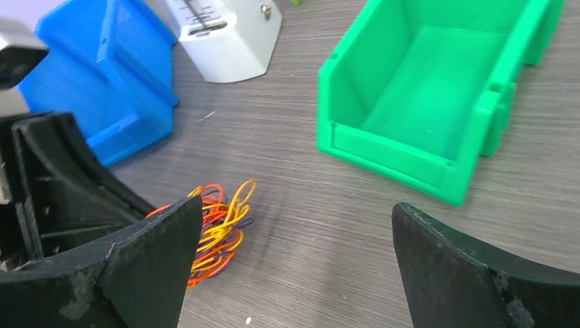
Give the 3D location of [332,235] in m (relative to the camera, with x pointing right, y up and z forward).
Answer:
(0.035, -0.058, 0.273)

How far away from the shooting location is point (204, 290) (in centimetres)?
30.0

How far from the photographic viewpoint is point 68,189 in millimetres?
231

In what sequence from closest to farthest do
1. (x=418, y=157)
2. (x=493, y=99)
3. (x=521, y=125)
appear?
(x=493, y=99)
(x=418, y=157)
(x=521, y=125)

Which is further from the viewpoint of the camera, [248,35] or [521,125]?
[248,35]

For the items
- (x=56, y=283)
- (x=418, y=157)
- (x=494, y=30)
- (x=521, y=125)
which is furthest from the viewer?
(x=494, y=30)

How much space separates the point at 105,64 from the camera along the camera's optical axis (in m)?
0.348

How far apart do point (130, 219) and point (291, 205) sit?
0.130 m

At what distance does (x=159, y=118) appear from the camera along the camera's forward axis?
1.282 feet

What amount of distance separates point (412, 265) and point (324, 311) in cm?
14.8

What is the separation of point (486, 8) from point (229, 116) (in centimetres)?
27.2

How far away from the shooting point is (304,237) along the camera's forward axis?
283 mm

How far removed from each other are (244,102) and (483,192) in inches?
10.44

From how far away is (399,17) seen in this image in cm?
29.1

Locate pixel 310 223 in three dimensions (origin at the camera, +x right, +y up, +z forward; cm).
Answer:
(1.8, -5.0, 28.6)

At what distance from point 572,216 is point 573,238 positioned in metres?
0.015

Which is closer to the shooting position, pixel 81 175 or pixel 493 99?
pixel 493 99

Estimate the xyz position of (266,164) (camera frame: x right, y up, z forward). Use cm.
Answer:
(-2.2, -0.1, 33.7)

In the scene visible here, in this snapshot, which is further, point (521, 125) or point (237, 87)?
point (237, 87)

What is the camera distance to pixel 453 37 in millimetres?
308

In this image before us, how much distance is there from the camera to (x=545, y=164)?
22.8 cm

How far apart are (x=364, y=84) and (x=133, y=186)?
0.969 feet

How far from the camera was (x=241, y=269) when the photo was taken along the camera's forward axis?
29.4 centimetres
